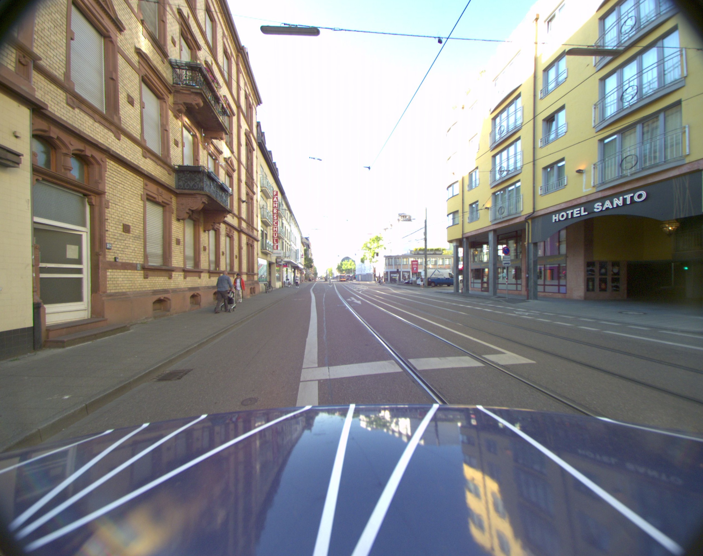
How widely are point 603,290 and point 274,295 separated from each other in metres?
23.0

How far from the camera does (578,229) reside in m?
14.9

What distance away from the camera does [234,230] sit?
15491mm

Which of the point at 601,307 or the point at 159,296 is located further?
the point at 601,307

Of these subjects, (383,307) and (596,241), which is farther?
(596,241)

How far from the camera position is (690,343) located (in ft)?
20.4

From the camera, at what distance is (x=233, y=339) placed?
7.12 meters

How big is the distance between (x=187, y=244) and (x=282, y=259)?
2154 cm

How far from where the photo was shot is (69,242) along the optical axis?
18.7 ft

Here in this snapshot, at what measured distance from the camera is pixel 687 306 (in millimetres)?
12100

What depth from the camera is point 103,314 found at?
20.0 feet

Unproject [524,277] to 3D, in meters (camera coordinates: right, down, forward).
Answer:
(13.12, -0.26, 18.91)

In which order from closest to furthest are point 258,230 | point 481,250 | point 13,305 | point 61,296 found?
1. point 13,305
2. point 61,296
3. point 258,230
4. point 481,250

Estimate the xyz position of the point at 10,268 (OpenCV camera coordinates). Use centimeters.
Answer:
(-581, -22, 420)

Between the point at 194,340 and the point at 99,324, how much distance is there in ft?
6.83

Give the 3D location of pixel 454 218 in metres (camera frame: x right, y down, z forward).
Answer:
(9.57, -5.87, 23.22)

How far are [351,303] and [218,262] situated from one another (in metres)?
7.79

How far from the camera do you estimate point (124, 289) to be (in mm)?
6863

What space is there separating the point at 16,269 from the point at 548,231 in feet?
63.7

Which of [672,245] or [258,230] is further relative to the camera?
[258,230]

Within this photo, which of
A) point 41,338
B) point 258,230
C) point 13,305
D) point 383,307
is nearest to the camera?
point 13,305

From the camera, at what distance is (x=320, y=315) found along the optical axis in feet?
36.2

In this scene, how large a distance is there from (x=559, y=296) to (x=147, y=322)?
21548 mm
